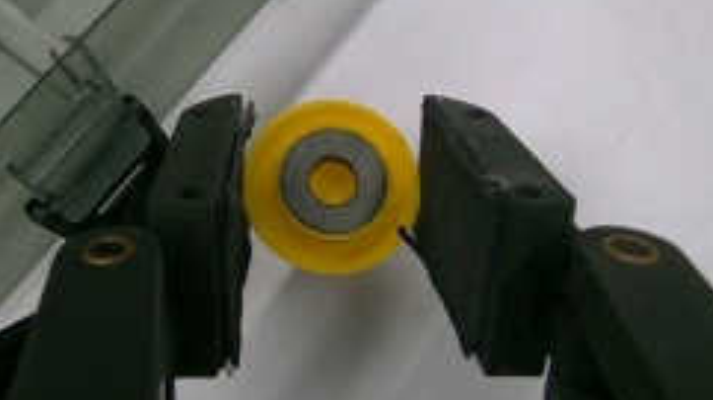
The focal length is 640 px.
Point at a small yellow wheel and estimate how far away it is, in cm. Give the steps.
Pixel: (329, 161)
Edge pixels: (332, 102), (332, 274)
Span in the image = 274 - 102 = 172 px
Real span ≈ 2.6 cm
Depth = focal length · real span / span in the image = 640 · 2.6 / 172 = 9.7 cm
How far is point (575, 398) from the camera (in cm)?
6.9
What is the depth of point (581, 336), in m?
0.068
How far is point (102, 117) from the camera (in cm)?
10.9
